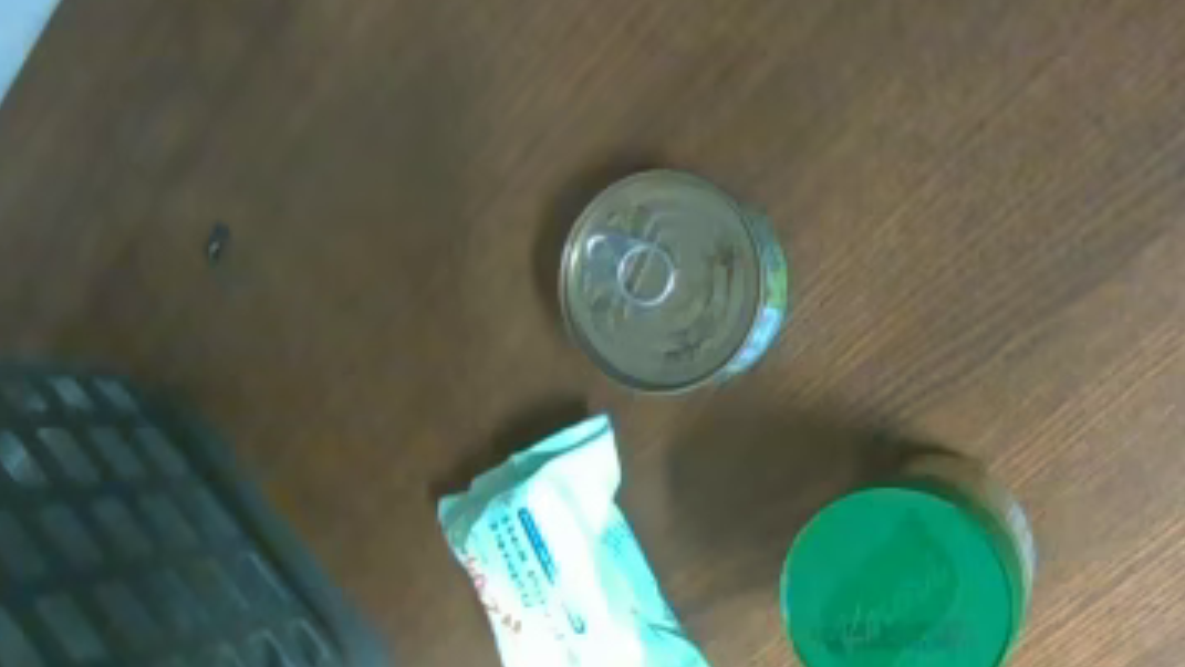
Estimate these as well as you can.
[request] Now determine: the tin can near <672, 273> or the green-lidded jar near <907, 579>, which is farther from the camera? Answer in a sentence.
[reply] Ranking the tin can near <672, 273> and the green-lidded jar near <907, 579> by depth, the farther comes out as the tin can.
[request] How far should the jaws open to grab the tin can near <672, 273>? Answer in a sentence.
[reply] A grasp on the tin can near <672, 273> requires a jaw opening of about 8.0 centimetres.
